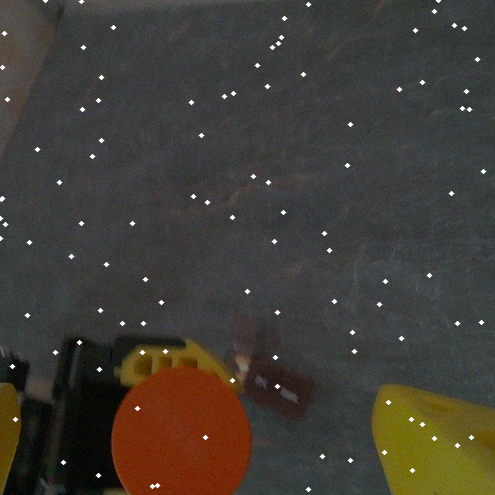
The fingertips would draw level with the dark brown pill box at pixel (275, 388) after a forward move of 21.3 cm.
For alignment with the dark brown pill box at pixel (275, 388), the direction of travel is right.
